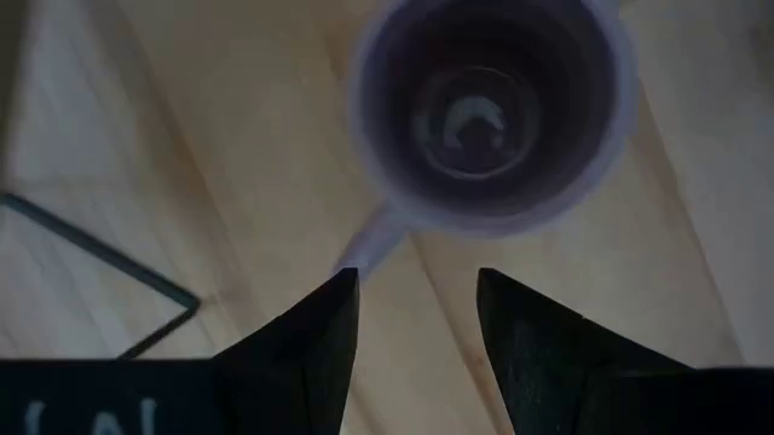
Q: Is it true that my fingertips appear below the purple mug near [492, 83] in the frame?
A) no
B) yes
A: B) yes
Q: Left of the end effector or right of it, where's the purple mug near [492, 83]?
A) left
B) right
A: B) right
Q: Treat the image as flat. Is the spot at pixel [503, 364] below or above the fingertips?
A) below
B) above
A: A) below
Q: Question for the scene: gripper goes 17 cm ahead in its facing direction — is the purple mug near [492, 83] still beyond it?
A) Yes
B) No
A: B) No
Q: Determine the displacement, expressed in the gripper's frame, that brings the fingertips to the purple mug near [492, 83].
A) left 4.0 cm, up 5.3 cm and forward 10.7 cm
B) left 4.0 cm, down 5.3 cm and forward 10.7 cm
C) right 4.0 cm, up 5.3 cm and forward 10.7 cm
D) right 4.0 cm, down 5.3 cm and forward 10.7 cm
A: C) right 4.0 cm, up 5.3 cm and forward 10.7 cm
